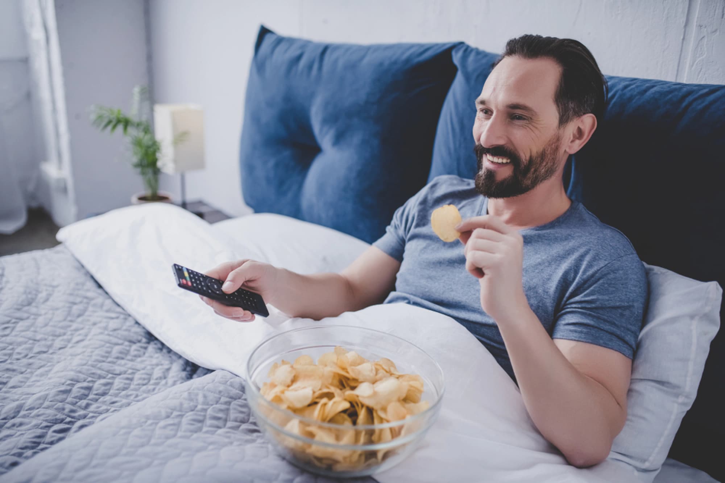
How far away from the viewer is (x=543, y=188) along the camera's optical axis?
1024 mm

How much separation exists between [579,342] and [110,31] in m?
2.69

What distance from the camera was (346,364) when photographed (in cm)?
71

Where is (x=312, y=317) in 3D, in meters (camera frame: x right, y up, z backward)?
(-0.10, -0.15, -1.13)

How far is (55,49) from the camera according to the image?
261cm

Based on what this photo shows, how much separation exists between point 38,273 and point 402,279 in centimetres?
84

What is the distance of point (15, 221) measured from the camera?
3.02m

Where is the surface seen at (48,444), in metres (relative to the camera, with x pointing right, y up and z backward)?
(-0.45, -0.29, -0.79)

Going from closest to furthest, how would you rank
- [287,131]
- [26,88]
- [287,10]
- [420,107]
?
1. [420,107]
2. [287,131]
3. [287,10]
4. [26,88]

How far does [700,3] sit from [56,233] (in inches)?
121

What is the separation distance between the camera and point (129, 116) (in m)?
2.64

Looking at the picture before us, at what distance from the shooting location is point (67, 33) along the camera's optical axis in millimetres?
2574

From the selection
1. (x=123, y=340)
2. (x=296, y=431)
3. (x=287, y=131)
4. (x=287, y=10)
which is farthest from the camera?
(x=287, y=10)

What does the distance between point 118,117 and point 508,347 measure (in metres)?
1.84

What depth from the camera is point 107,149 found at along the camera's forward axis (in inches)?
112

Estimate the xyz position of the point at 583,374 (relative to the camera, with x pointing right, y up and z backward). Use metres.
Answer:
(0.32, -0.19, -0.81)

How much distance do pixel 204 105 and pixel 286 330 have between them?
196cm

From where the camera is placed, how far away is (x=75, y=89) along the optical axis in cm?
266

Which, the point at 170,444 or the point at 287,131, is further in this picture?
the point at 287,131

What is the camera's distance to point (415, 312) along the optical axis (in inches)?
38.3

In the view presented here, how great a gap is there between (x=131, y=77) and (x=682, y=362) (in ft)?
9.16

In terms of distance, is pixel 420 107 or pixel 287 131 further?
pixel 287 131

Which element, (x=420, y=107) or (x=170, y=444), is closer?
(x=170, y=444)
